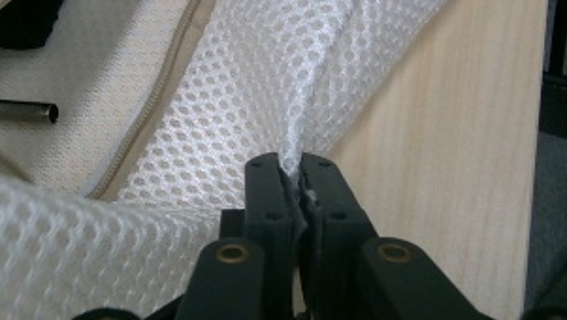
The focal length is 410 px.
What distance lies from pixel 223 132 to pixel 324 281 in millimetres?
51

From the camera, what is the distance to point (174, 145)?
0.11m

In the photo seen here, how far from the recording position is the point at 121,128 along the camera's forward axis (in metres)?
0.12

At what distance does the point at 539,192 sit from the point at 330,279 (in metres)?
0.16

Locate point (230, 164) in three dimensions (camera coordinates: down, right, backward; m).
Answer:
(0.001, -0.014, -0.106)

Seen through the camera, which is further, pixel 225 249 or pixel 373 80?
pixel 373 80

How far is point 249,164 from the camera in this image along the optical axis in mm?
97

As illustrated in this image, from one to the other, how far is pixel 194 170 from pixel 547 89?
25.2cm

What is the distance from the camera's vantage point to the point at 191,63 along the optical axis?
0.392ft

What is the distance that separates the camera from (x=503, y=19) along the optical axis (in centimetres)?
14.2

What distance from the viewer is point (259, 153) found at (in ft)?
0.35

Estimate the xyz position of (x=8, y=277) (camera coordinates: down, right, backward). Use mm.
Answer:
(26, -60, -84)

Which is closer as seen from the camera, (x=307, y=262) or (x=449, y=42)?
(x=307, y=262)

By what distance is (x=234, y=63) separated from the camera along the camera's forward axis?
0.12 metres

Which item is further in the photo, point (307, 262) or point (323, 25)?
point (323, 25)

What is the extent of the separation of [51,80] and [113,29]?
0.084 ft

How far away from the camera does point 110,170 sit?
108 millimetres

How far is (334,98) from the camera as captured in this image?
4.03 inches

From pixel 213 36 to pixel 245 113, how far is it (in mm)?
34

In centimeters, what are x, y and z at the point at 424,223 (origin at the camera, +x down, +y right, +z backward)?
(1.8, 3.9, -11.7)
